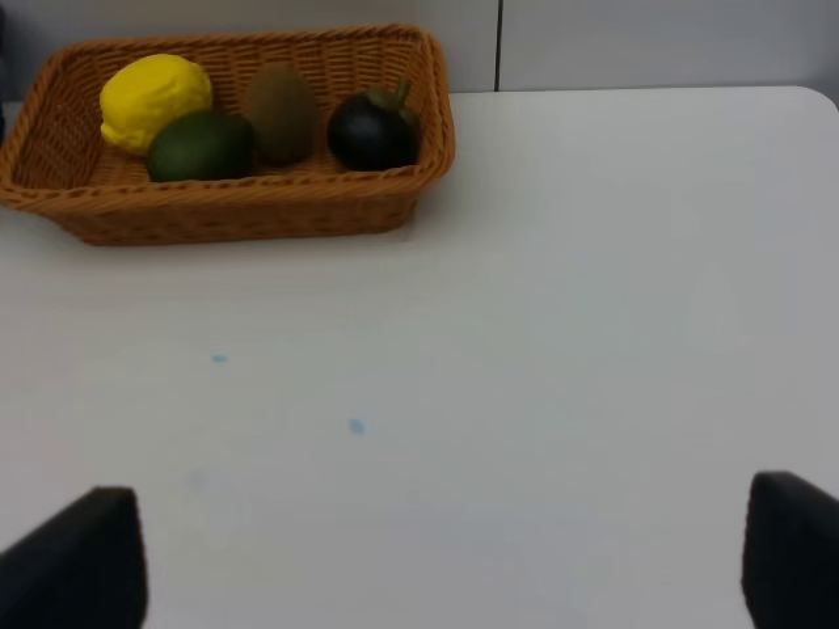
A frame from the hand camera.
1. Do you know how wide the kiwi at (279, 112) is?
5.2 centimetres
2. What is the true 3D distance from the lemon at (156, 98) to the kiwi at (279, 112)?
8.7 centimetres
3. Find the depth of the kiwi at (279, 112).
57.5 centimetres
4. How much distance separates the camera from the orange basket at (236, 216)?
53.5 centimetres
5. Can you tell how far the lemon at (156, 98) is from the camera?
56.7 centimetres
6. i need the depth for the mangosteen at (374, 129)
54.4 centimetres
